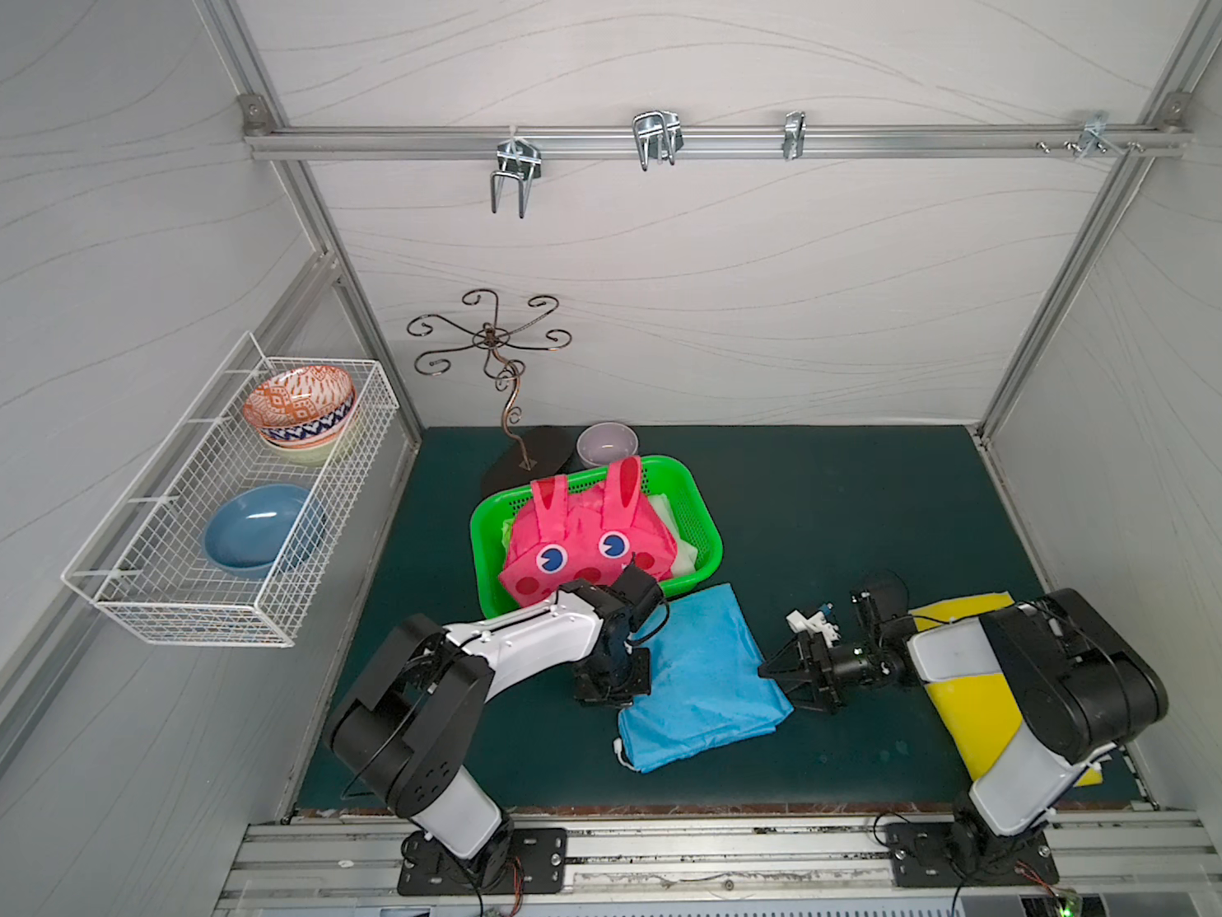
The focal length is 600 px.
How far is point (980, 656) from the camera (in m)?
0.602
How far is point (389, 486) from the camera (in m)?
1.183
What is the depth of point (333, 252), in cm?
93.0
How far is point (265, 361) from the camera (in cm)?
76.8
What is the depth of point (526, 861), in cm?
74.9
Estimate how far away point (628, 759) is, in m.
0.824
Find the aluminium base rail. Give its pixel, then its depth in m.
(282, 863), 0.764 m
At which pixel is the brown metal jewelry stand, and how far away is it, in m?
(495, 342), 0.923 m
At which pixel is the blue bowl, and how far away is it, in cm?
(246, 530), 67.3 cm
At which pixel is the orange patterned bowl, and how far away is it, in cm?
(296, 407), 74.7 cm
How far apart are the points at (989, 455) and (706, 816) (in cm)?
91.5
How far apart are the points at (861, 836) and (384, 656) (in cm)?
65.2
